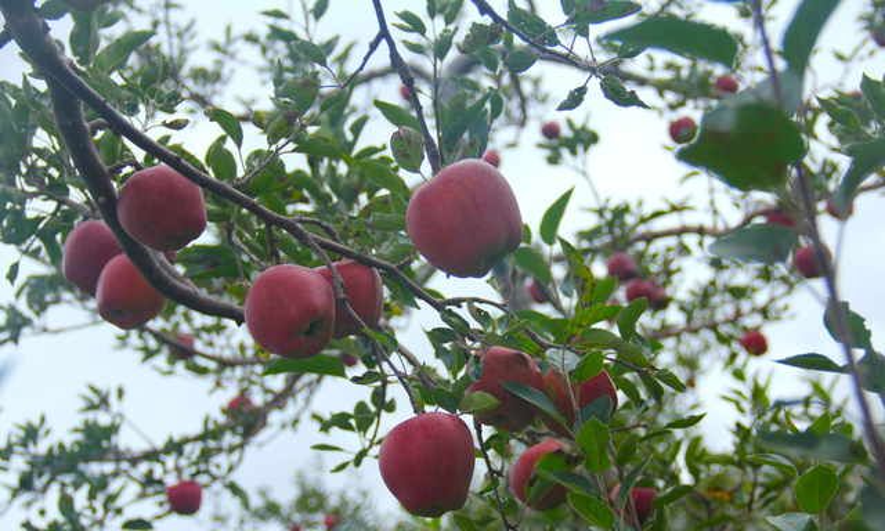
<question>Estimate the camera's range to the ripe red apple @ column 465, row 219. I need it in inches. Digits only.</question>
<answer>18.1</answer>
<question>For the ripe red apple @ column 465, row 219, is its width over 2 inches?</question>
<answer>yes</answer>
